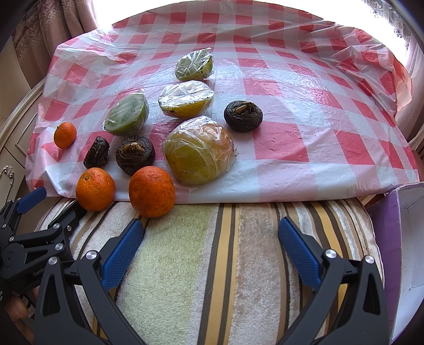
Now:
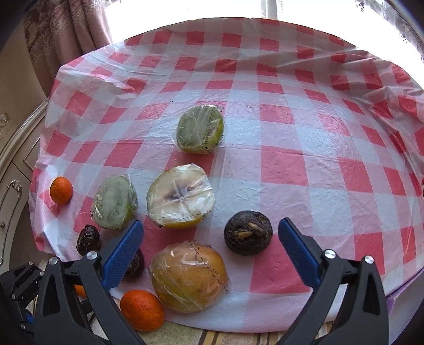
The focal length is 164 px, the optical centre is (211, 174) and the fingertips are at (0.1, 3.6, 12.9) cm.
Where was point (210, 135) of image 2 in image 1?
[204, 63]
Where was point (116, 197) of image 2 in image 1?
[132, 103]
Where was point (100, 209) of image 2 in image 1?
[113, 119]
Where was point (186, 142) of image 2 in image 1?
[184, 73]
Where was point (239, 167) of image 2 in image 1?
[227, 88]
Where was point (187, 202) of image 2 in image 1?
[193, 95]
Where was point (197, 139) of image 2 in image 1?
[193, 69]
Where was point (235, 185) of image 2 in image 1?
[226, 97]
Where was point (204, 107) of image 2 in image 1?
[197, 51]
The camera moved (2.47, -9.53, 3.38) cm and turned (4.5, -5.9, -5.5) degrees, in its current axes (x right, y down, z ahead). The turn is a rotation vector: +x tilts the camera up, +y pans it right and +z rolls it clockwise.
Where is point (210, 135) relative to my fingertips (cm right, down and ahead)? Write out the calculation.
Same point in image 1: (204, 63)
Lens distortion: too large to triangulate
Depth: about 16.6 cm
Right of the camera = (x - centre x) * depth / focal length = (210 - 211) * 16.6 / 164 = -0.1 cm
Down from the camera = (y - centre y) * depth / focal length = (135 - 174) * 16.6 / 164 = -3.9 cm
From the fingertips = (right, down, depth) - fingertips = (-0.1, -3.9, 16.6) - (0.1, 3.6, 12.9) = (-0.2, -7.5, 3.7) cm
Between the fingers? no
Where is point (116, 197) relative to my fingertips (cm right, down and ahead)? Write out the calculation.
Same point in image 1: (132, 103)
Lens distortion: too large to triangulate
Depth: about 13.6 cm
Right of the camera: about -9.0 cm
Down from the camera: about 2.2 cm
From the fingertips = (right, down, depth) - fingertips = (-9.0, 2.2, 13.6) - (0.1, 3.6, 12.9) = (-9.1, -1.4, 0.7) cm
Between the fingers? no
